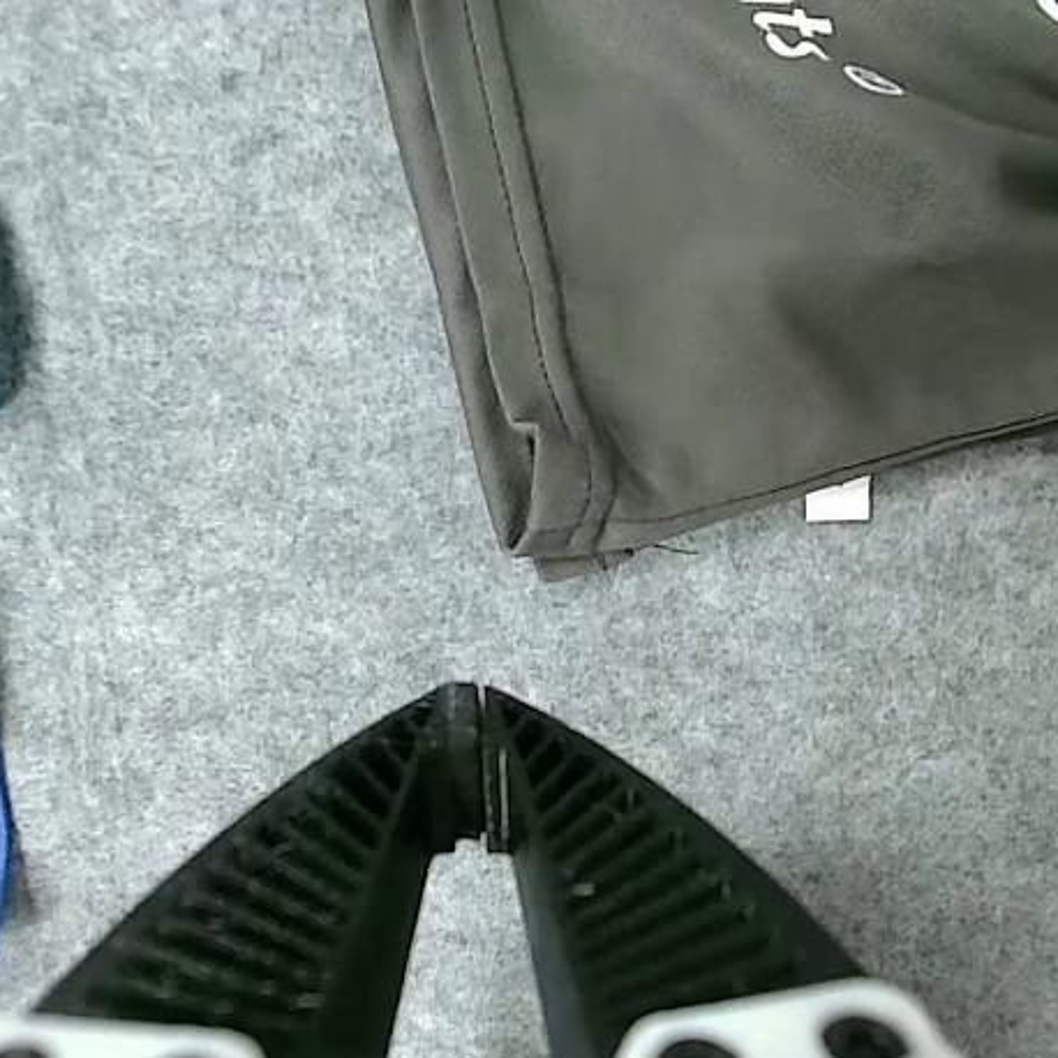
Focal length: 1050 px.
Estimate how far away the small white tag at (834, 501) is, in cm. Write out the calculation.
Physical span: about 1.4 cm
Edge pixels: (804, 504), (869, 498)
Span in pixels = sqrt((869 - 804)^2 + (504 - 498)^2) = 65 px
Depth = focal length * physical span / span in pixels = 1050 * 1.4 / 65 = 22.6 cm
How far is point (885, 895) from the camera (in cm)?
23.6
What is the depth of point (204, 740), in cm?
23.5
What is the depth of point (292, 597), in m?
0.23
